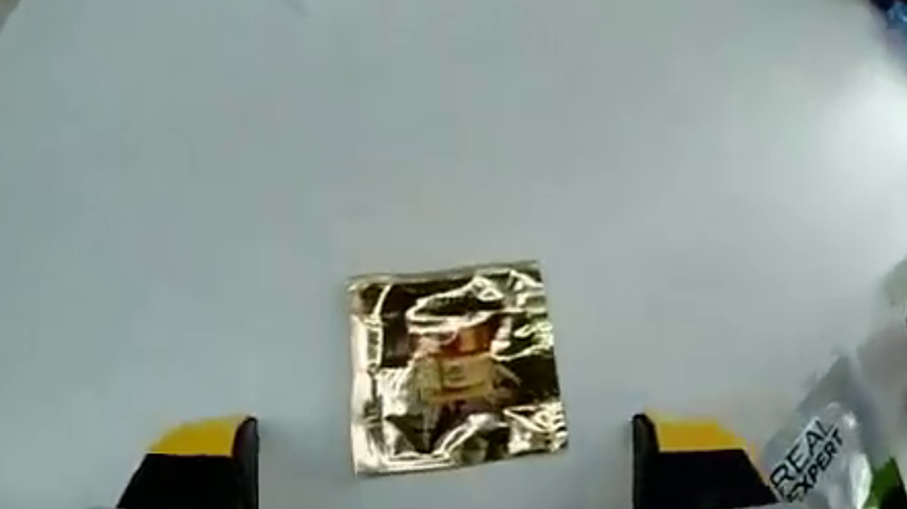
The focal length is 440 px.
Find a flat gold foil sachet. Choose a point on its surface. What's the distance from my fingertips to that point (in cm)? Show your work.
Where the fingertips would meet: pixel (424, 403), depth: about 12.4 cm
Flat gold foil sachet: pixel (458, 366), depth: about 12.9 cm
Forward = object depth - fingertip depth = 12.9 - 12.4 = 0.5 cm
Right of the fingertips: about 1.1 cm
Down from the fingertips: about -1.0 cm
Straight-line distance = sqrt(forward^2 + right^2 + down^2) = sqrt(0.5^2 + 1.1^2 + (-1.0)^2) = 1.6 cm
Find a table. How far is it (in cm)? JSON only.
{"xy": [247, 101], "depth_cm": 19.0}
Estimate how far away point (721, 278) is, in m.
0.141
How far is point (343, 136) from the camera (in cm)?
17.6
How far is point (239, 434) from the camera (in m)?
0.093
